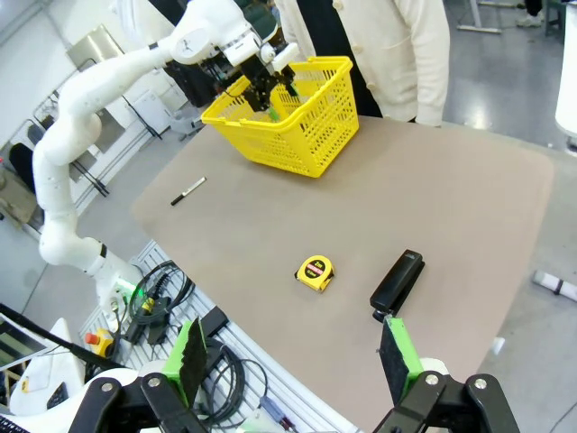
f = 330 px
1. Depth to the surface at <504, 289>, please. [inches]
approx. 16.2 in
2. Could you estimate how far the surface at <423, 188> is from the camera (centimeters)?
approx. 59.5 cm
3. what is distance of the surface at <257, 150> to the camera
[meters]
approx. 0.797 m
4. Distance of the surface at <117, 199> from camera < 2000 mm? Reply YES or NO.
NO
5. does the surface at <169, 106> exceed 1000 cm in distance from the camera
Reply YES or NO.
NO
